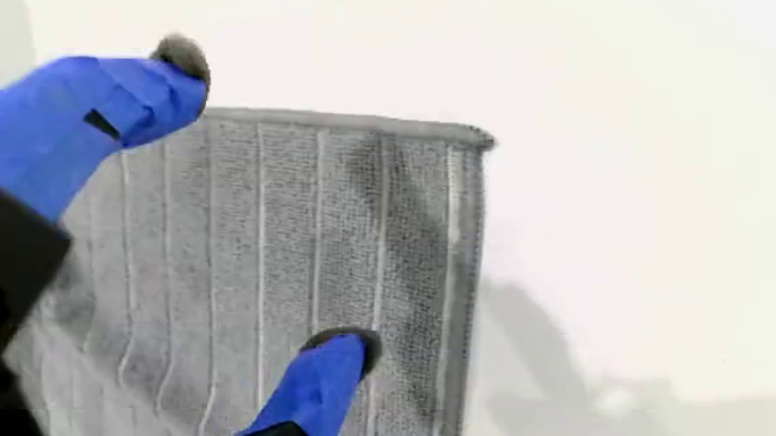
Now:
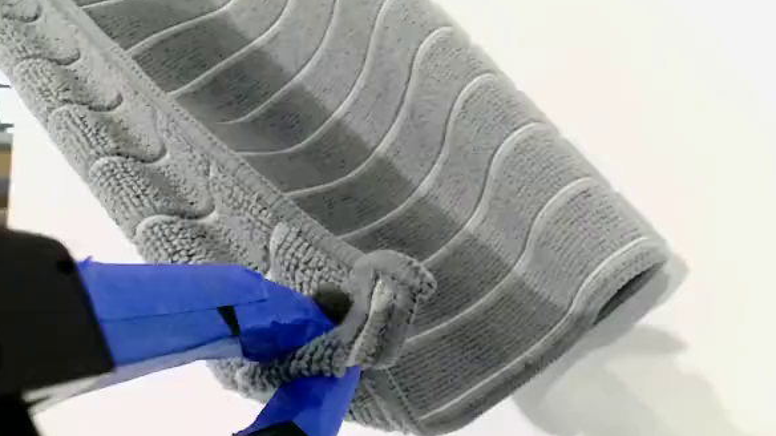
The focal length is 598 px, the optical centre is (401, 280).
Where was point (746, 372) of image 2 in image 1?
out of view
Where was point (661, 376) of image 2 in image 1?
out of view
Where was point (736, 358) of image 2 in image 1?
out of view
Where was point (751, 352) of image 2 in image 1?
out of view
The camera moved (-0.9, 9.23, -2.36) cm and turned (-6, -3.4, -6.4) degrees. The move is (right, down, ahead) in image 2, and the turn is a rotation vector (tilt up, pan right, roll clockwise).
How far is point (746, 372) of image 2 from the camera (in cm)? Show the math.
Same point in image 1: out of view, so can't triangulate
Estimated depth ≈ 17.7 cm
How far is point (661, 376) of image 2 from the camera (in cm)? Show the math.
Same point in image 1: out of view, so can't triangulate
Estimated depth ≈ 19.4 cm
